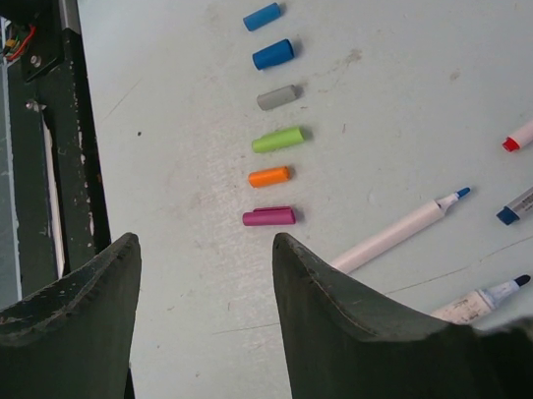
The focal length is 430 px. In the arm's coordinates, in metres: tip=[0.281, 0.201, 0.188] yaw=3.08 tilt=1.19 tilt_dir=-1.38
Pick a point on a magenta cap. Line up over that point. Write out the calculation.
Magenta cap: pixel (266, 216)
Where the gripper would land: (341, 267)
Gap right in the picture ≈ -0.052 m
Gap up in the picture ≈ 0.040 m
Picture right, in the arm's axes = (cos(yaw), sin(yaw)) = (cos(3.08), sin(3.08)) = (-0.998, 0.062)
Picture up, in the arm's axes = (-sin(yaw), cos(yaw)) = (-0.062, -0.998)
Move = gap right · picture right + gap up · picture up = -0.052 · (-0.998, 0.062) + 0.040 · (-0.062, -0.998) = (0.049, -0.043) m
New position = tip + move = (0.281, 0.201) + (0.049, -0.043) = (0.330, 0.158) m
Length of the move = √(0.049² + (-0.043)²) = 0.065 m
Lined up before the move (within 0.02 m)? 0.065 ≥ 0.02, so no
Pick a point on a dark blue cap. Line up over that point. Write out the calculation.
Dark blue cap: pixel (277, 53)
Where the gripper would land: (341, 267)
Gap right in the picture ≈ -0.032 m
Gap up in the picture ≈ 0.169 m
Picture right, in the arm's axes = (cos(yaw), sin(yaw)) = (cos(3.08), sin(3.08)) = (-0.998, 0.062)
Picture up, in the arm's axes = (-sin(yaw), cos(yaw)) = (-0.062, -0.998)
Move = gap right · picture right + gap up · picture up = -0.032 · (-0.998, 0.062) + 0.169 · (-0.062, -0.998) = (0.021, -0.171) m
New position = tip + move = (0.281, 0.201) + (0.021, -0.171) = (0.302, 0.030) m
Length of the move = √(0.021² + (-0.171)²) = 0.172 m
Lined up before the move (within 0.02 m)? 0.172 ≥ 0.02, so no
